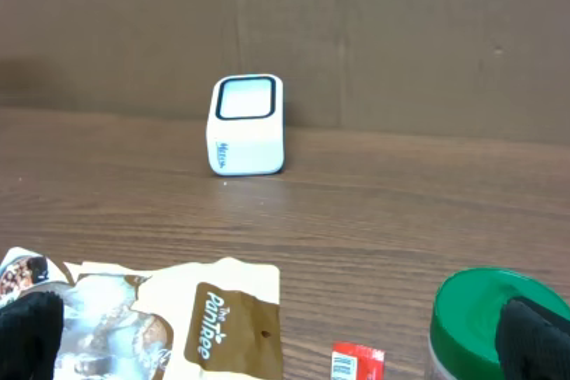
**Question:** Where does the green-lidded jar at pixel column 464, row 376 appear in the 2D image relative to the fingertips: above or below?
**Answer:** In the 2D image, the green-lidded jar at pixel column 464, row 376 is below the fingertips.

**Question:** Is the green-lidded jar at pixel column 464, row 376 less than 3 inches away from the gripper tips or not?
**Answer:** no

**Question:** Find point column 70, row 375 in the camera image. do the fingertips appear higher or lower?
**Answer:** The fingertips are higher in the camera image.

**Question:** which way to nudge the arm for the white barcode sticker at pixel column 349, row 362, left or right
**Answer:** Confirmed: right.

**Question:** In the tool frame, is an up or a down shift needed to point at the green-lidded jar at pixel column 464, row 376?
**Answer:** Go down.

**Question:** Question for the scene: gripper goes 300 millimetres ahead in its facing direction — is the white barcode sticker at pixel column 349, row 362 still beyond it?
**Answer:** no

